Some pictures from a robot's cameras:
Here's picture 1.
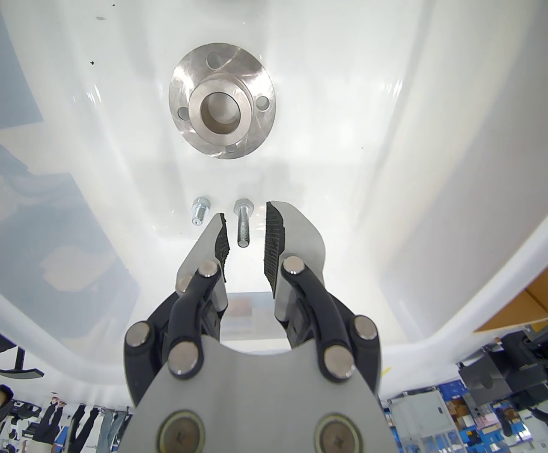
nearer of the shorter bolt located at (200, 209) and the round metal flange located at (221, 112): The round metal flange.
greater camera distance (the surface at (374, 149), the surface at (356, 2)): The surface at (374, 149).
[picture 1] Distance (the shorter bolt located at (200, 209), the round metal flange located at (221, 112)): 3 in.
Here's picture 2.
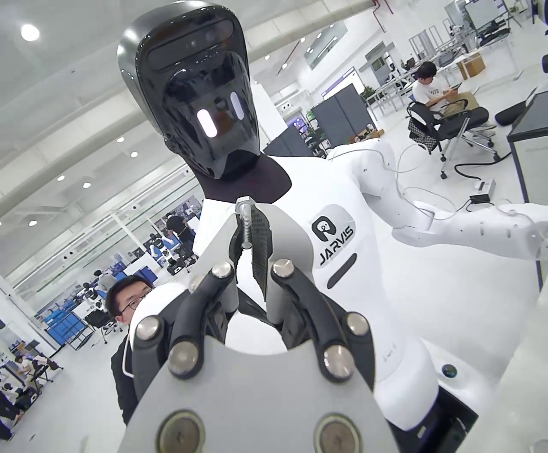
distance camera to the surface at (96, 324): 161 in.
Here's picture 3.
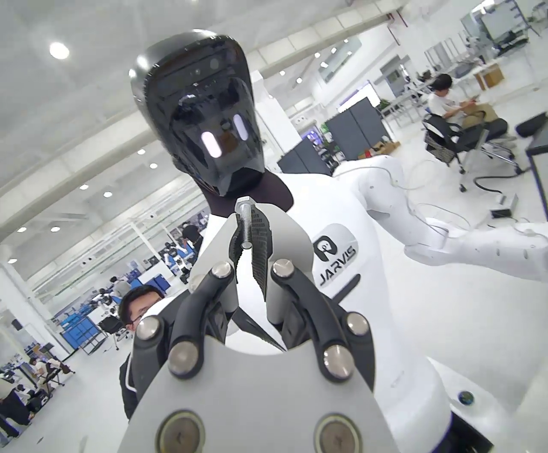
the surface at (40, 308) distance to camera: 171 in.
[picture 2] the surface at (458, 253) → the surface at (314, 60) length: 237 in.
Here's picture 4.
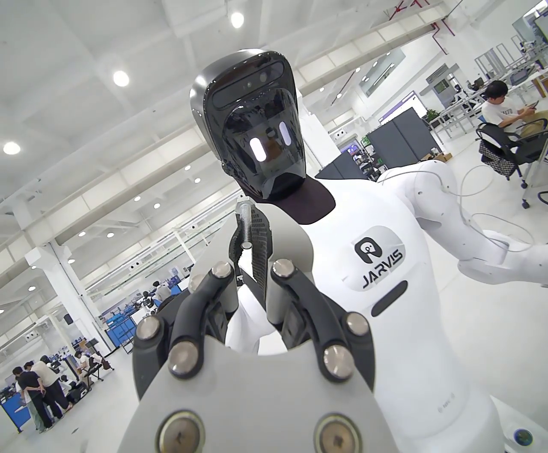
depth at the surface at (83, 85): 103 in.
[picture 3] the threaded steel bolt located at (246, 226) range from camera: 5 in.
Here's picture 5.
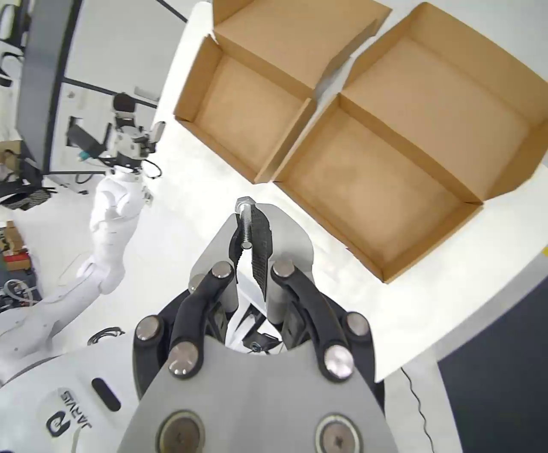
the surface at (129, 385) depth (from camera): 14 in.
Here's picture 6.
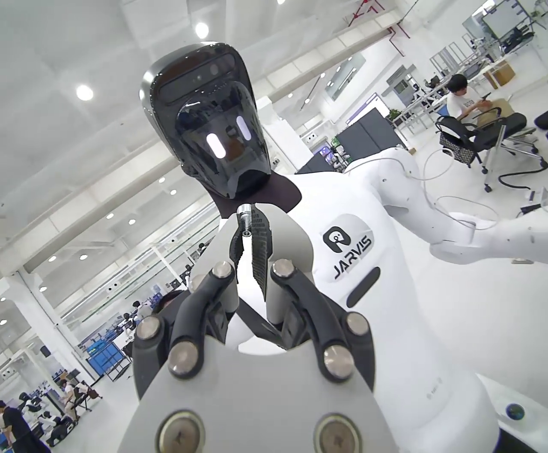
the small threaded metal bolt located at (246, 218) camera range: 5 in.
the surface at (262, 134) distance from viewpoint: 13 in.
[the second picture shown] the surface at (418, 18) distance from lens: 118 in.
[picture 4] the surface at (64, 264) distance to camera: 176 in.
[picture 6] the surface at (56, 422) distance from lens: 138 in.
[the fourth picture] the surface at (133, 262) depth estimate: 225 in.
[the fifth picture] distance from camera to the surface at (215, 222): 25 in.
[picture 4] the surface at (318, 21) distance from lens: 139 in.
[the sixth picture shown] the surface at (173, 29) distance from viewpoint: 105 in.
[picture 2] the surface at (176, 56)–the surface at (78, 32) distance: 150 in.
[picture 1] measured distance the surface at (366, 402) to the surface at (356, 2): 6 in.
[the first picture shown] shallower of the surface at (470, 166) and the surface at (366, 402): The surface at (366, 402).
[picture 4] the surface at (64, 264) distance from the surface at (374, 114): 335 in.
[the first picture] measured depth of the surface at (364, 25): 4 in.
